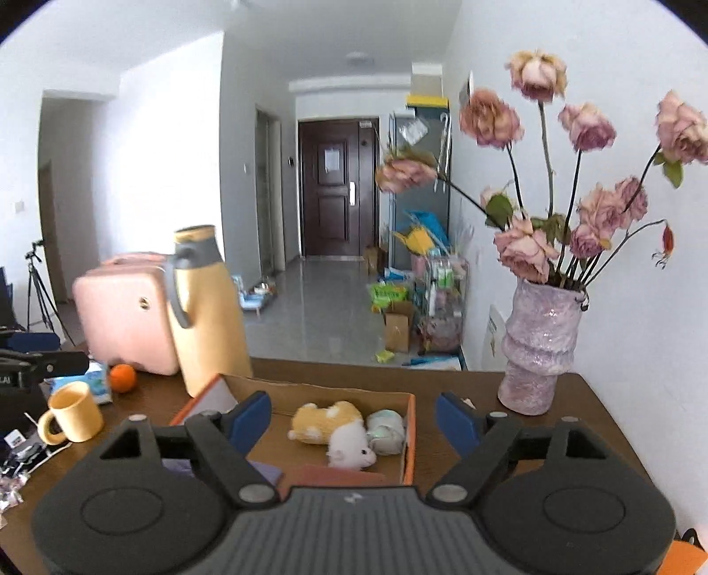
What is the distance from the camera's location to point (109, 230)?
106.64 inches

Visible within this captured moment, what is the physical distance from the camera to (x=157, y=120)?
222.3 centimetres

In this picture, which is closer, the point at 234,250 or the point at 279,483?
the point at 279,483

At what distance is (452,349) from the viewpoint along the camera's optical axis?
2150mm

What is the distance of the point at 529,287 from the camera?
17.73 inches

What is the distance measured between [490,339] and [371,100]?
398.0 centimetres

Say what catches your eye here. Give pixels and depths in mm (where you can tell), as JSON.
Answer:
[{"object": "pink case", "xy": [124, 319], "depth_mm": 560}, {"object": "counter", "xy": [593, 416], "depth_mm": 482}, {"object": "yellow flask", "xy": [208, 319], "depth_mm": 502}, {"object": "purple cloth", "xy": [266, 471]}, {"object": "yellow-and-white plush toy", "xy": [334, 431], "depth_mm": 436}, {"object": "open cardboard box", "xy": [409, 425], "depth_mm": 416}]

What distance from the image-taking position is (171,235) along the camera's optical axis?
265.7cm

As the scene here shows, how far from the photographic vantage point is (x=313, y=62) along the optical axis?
2950 millimetres

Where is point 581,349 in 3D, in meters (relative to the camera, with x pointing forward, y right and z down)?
(0.642, 0.531, 0.070)

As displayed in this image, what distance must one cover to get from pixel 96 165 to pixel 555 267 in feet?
13.195

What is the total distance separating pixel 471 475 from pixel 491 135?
36.0cm

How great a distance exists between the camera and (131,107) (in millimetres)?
2175

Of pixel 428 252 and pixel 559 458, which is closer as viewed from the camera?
pixel 559 458

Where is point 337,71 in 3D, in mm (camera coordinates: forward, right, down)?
(3278, -224, -3130)

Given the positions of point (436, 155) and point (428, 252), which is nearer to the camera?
point (428, 252)

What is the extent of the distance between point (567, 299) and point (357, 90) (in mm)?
4630

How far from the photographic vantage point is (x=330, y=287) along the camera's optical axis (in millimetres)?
3633
